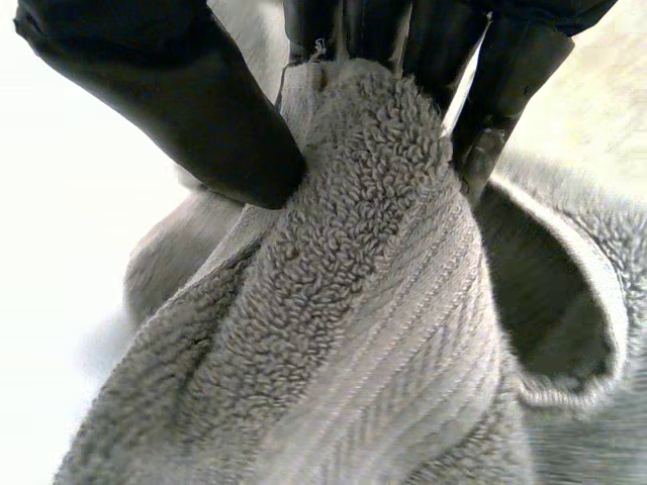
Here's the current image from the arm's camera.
**Question:** The surface at (563, 89) is less than 60 inches from camera, true? Write 1 for yes and 0 for no.
**Answer:** 1

**Question:** Is the surface at (607, 30) nearer than 52 inches to the camera or not? Write 1 for yes and 0 for no.
**Answer:** 1

**Question:** From this vantage point, how far off is the surface at (632, 98) in inches?
**Answer:** 24.4

**Question:** What distance is there between the surface at (607, 30) and the surface at (603, 42) in inches?
**Answer:** 0.8

